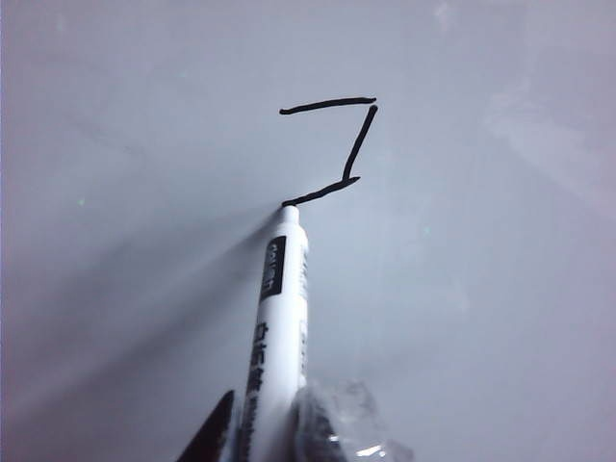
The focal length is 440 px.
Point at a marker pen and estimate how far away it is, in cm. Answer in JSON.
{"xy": [276, 371], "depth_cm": 10.1}
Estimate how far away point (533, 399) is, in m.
0.200
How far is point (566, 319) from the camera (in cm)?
18.6
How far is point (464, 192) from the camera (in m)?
0.166
